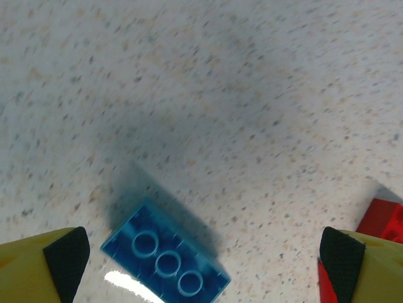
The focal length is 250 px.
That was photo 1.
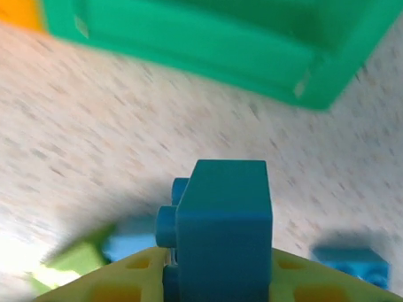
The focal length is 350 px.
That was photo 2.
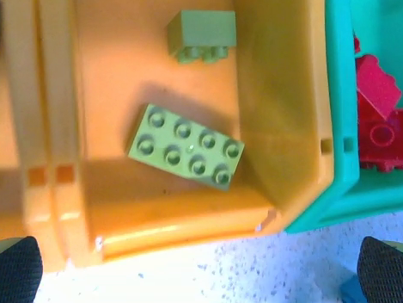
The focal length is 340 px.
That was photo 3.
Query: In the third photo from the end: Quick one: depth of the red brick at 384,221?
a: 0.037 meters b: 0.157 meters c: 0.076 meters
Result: b
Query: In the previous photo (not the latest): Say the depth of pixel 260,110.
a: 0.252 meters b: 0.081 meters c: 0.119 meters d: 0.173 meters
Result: d
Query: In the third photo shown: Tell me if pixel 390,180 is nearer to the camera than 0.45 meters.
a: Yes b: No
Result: a
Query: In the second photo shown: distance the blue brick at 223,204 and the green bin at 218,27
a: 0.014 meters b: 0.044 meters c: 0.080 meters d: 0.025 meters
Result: c
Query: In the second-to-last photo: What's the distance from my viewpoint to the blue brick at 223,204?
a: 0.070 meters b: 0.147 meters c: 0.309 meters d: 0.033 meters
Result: a
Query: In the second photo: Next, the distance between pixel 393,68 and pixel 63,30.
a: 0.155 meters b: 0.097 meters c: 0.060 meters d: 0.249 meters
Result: a
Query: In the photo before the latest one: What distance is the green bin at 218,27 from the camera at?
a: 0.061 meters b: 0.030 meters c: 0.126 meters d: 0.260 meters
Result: c
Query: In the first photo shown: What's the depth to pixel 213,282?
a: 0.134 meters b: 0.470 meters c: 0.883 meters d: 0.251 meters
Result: a
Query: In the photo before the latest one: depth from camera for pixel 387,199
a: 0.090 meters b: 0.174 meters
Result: b
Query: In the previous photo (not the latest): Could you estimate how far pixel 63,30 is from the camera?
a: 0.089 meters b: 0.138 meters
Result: b
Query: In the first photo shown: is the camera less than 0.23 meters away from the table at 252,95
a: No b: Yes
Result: b
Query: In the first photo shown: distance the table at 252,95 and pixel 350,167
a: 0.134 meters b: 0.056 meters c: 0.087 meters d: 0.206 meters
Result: c
